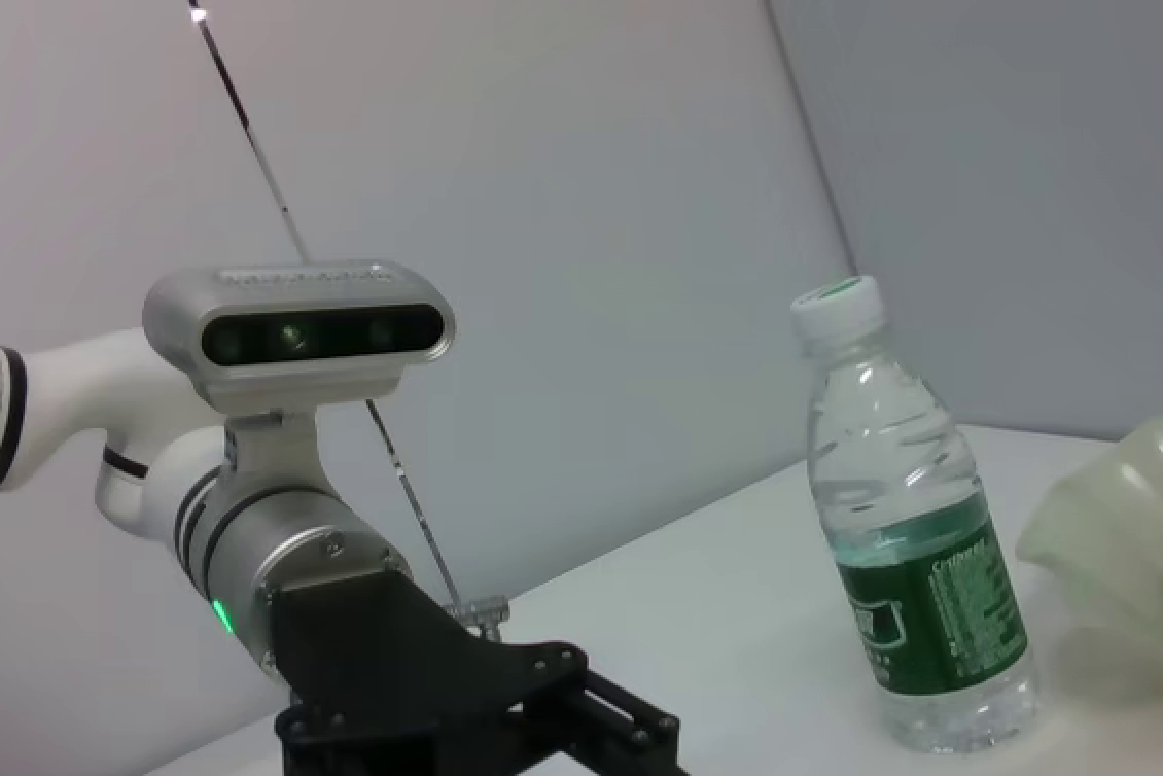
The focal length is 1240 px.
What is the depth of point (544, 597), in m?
0.82
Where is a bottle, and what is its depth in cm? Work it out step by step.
Location: (894, 474)
Edge pixels: (835, 285), (975, 750)
Size in the image = sqrt((975 - 835)^2 + (750 - 285)^2) = 486 px
Real size ≈ 18.0 cm
Distance = focal length * real size / size in the image = 1240 * 18.0 / 486 = 45.9 cm
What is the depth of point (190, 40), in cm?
74.5
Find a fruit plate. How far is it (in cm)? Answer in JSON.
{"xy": [1100, 530], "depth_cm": 51.4}
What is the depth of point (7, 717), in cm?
75.5
